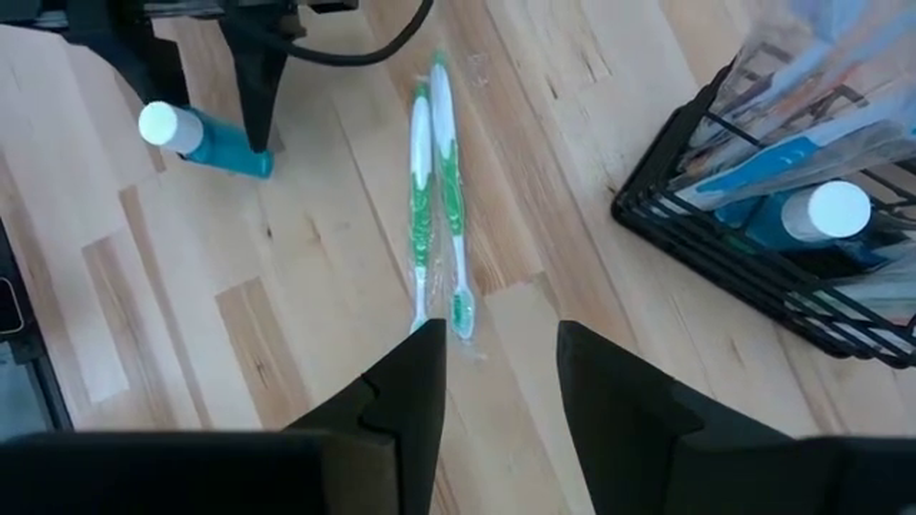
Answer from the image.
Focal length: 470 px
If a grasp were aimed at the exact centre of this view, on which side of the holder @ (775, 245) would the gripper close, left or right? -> Left.
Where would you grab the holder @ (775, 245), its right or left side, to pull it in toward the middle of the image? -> Left.
